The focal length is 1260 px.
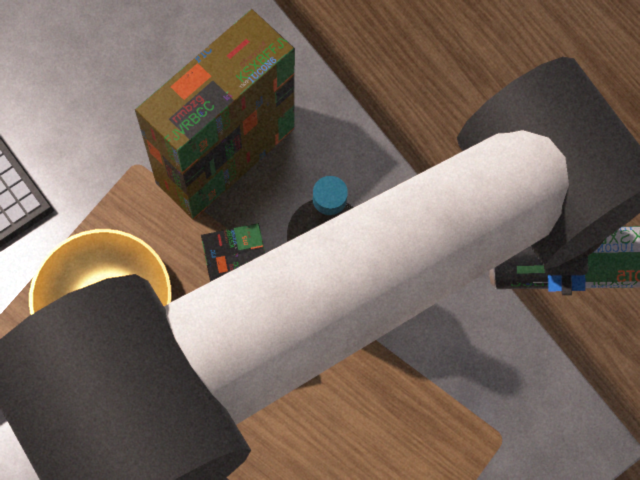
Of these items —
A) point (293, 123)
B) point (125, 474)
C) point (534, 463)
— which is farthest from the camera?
point (293, 123)

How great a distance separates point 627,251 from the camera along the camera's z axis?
1.061 metres

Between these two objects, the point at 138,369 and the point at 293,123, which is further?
the point at 293,123

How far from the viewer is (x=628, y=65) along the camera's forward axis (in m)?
2.372

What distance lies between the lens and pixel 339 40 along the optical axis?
2376 millimetres

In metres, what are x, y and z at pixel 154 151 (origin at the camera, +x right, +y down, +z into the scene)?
(-0.169, -0.090, 1.283)

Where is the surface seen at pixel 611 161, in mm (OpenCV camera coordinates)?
(192, -52, 827)

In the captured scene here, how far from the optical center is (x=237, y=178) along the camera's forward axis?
4.591ft

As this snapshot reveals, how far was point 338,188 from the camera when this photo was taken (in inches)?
42.64

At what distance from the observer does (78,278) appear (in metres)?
1.361

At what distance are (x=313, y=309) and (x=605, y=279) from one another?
0.447 meters

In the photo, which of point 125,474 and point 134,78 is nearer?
point 125,474

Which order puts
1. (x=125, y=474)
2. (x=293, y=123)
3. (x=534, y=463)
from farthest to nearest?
(x=293, y=123)
(x=534, y=463)
(x=125, y=474)

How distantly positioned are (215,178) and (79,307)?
0.716 meters

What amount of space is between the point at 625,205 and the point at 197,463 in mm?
369

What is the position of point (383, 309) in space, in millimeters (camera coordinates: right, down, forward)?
(37, 41, 732)

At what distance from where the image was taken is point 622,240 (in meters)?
1.066

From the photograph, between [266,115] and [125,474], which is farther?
[266,115]

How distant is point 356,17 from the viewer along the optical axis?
2.392 meters

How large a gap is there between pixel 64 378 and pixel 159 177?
75.4cm

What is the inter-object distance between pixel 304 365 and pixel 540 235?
0.215 m

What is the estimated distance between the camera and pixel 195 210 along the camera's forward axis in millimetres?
1369

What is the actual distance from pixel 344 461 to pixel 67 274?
359 mm
